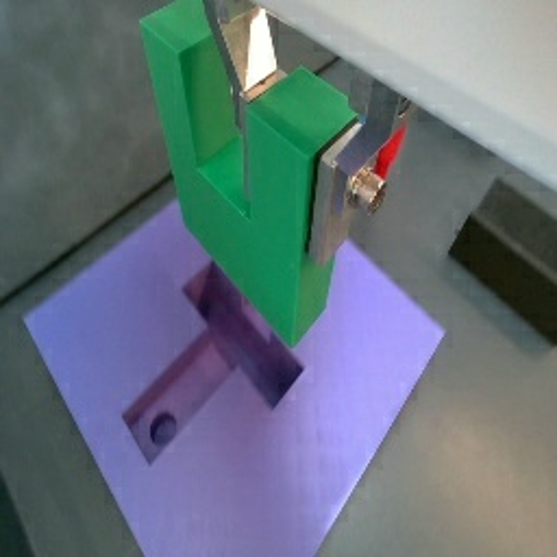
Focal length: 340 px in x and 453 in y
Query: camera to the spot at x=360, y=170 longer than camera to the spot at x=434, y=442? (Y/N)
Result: N
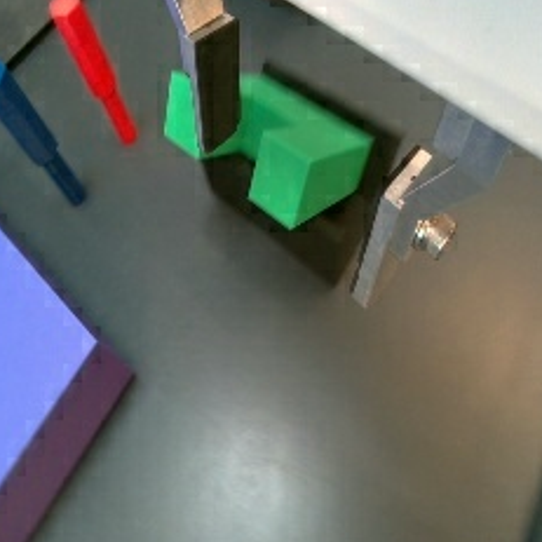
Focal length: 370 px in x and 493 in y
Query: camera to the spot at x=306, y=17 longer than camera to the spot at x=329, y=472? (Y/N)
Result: Y
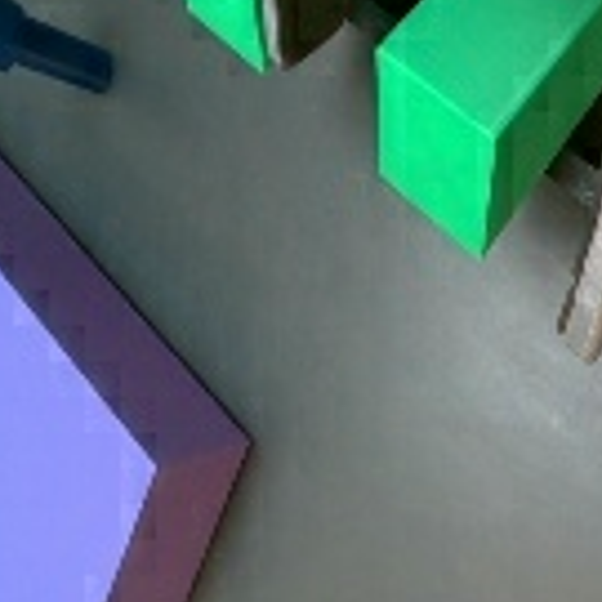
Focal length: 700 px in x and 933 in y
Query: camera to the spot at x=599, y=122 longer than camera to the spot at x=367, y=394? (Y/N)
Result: N
